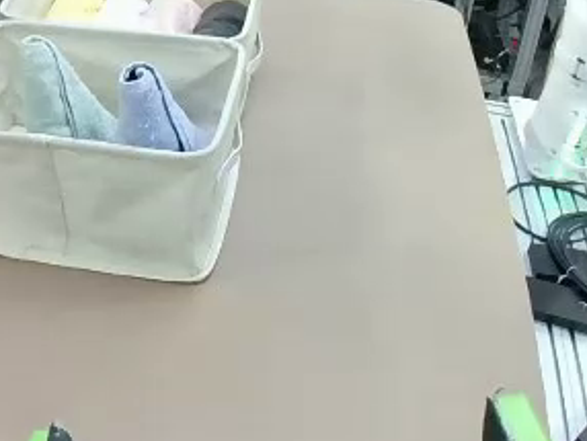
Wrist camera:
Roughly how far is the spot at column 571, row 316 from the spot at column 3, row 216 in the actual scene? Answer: It's about 66.9 centimetres.
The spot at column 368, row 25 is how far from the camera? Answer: Roughly 113.0 centimetres from the viewpoint.
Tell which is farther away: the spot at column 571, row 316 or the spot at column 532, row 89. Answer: That would be the spot at column 532, row 89.
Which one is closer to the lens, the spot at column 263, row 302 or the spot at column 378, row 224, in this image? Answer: I'd say the spot at column 263, row 302.
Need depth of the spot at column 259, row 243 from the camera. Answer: Looks like 71.6 centimetres.
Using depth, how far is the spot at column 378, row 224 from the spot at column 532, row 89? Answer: Roughly 228.2 centimetres.
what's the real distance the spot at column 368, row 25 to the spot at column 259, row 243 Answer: About 54.7 centimetres apart.
